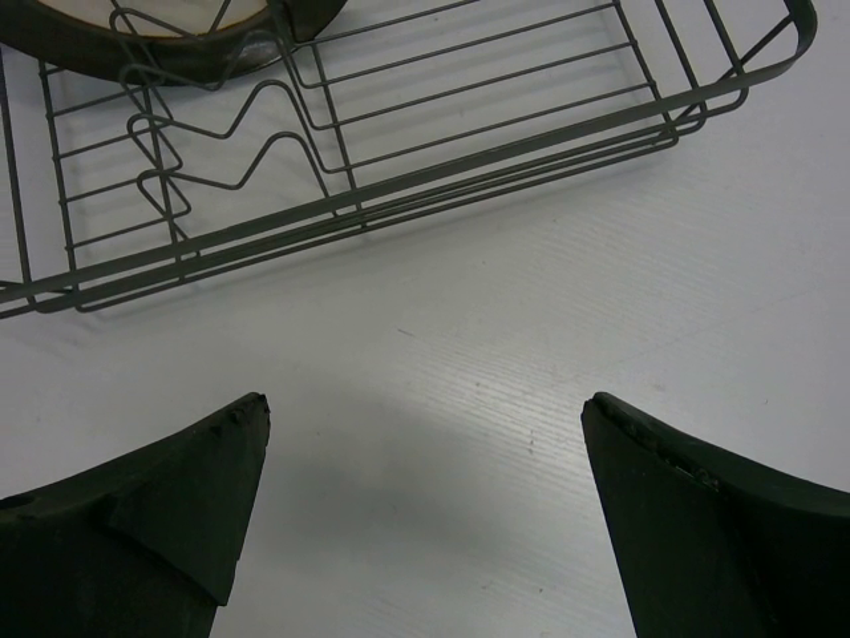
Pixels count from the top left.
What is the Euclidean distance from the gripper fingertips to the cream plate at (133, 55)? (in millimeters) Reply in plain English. The cream plate at (133, 55) is located 284mm from the end effector's fingertips.
